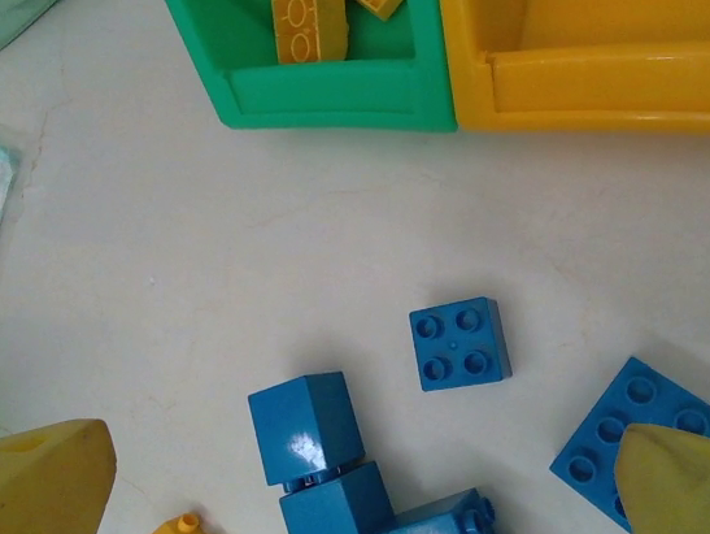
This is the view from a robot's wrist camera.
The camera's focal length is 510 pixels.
distance from camera to the spot at pixel [369, 487] (inches) ... 8.3
depth of the spot at pixel [42, 270] (inches) ... 14.1
the spot at pixel [578, 343] distance to camera (inches) ... 7.6
depth to the spot at pixel [194, 285] (inches) ... 11.3
shallower of the spot at pixel [435, 365] and the spot at pixel [160, 82] ... spot at pixel [435, 365]
the spot at pixel [499, 139] depth estimate (inches) ... 8.5
